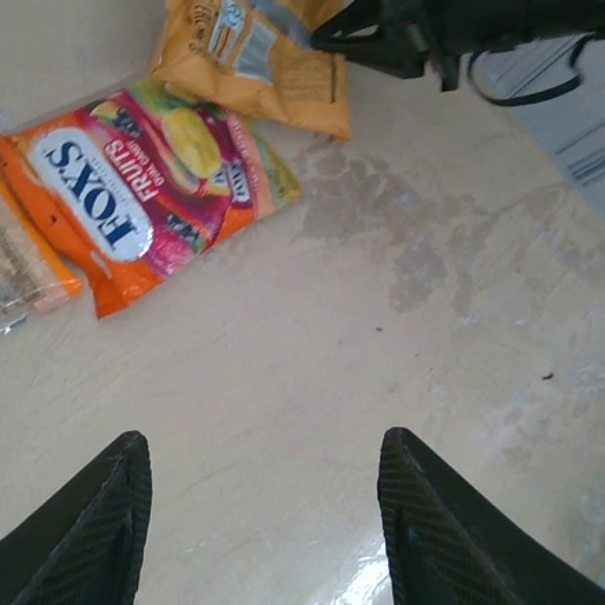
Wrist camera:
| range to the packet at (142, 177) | 0.337 m |
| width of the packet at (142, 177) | 0.150 m |
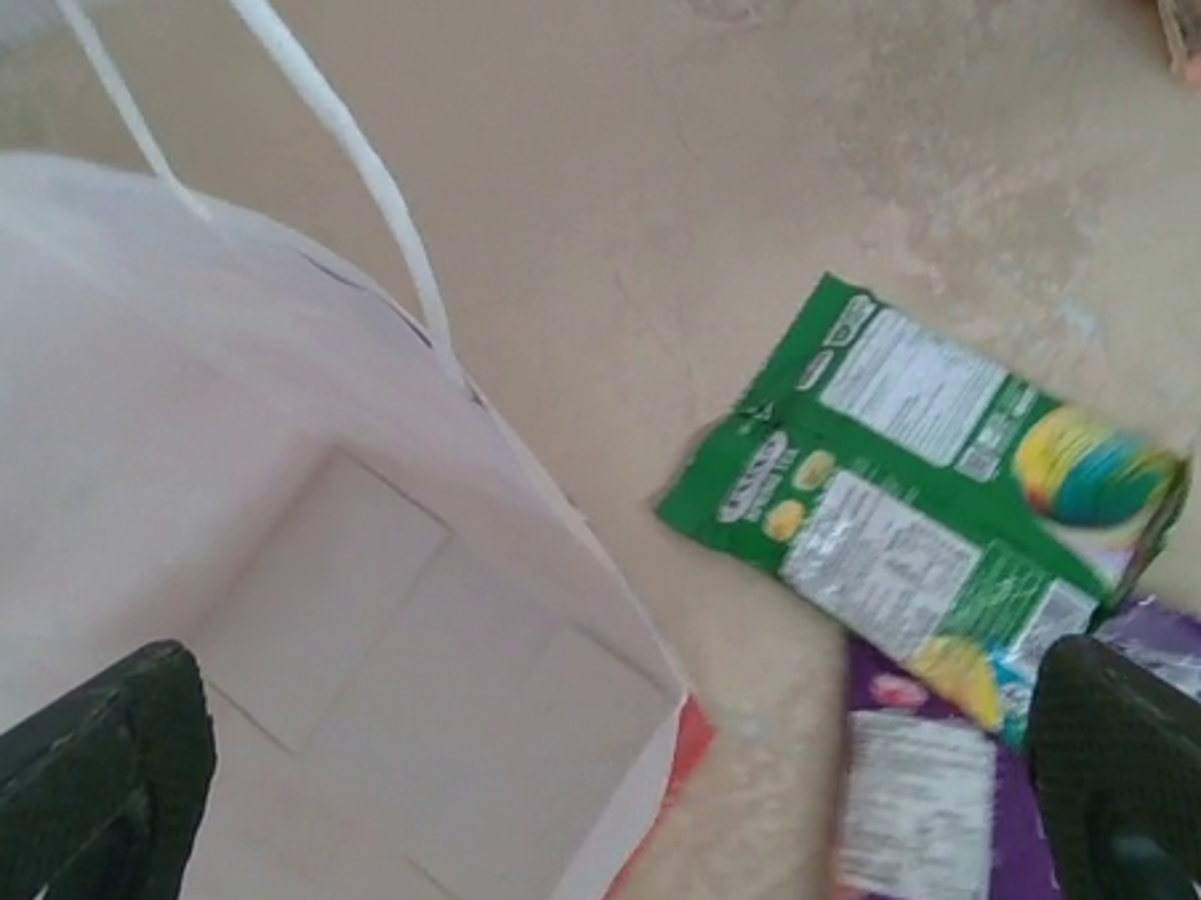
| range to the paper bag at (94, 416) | 0.300 m |
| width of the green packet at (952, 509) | 0.160 m |
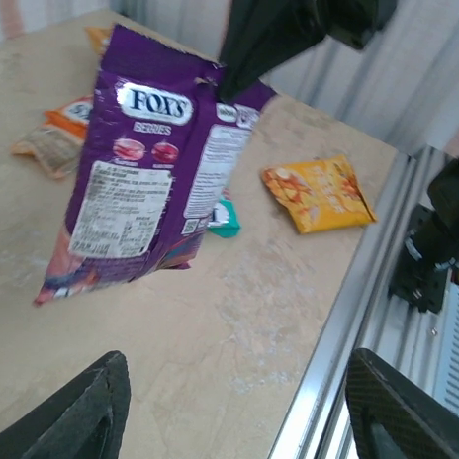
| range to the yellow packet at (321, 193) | 0.573 m |
